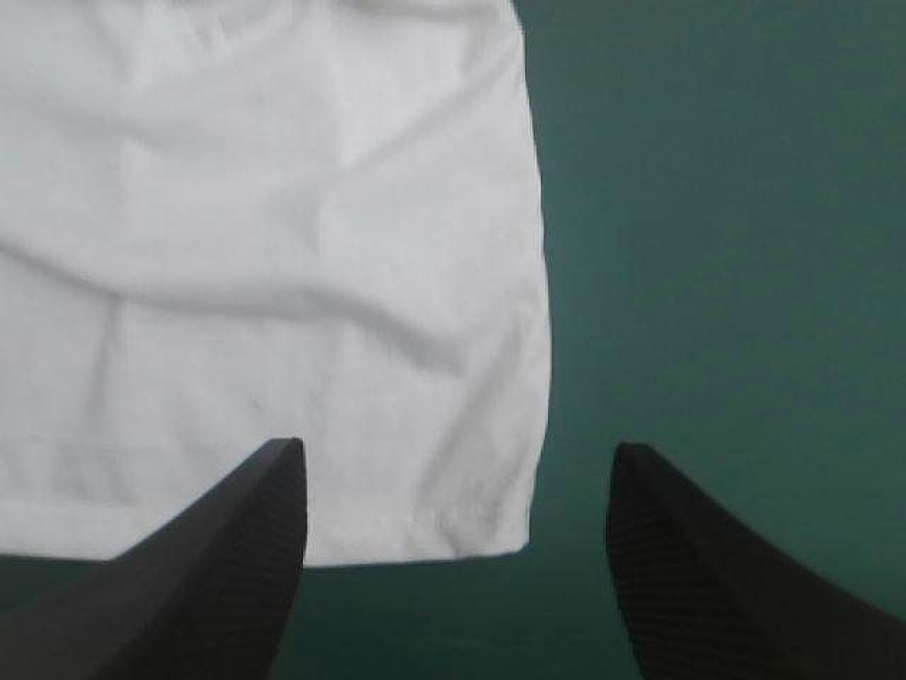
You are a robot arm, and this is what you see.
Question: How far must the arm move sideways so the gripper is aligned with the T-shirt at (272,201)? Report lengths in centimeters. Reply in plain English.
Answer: To line the gripper up with the T-shirt at (272,201), it needs to move 7.8 cm to the left.

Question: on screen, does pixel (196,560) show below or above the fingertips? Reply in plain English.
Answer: Pixel (196,560) appears below the fingertips in the picture.

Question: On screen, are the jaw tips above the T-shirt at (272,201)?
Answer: No.

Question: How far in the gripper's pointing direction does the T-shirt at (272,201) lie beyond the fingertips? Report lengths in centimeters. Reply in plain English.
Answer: For the fingertips to be even with the T-shirt at (272,201), the arm must advance 19.2 cm.

